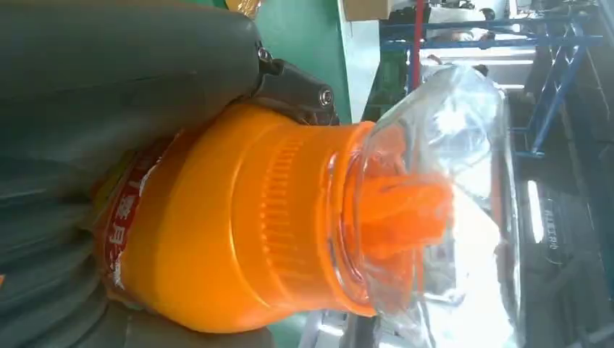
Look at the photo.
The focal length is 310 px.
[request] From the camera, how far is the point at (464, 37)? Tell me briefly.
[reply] Roughly 2.35 metres.
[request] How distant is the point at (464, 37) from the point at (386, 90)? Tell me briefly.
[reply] About 0.82 metres.
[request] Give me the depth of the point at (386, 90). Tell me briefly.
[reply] About 2.17 metres.
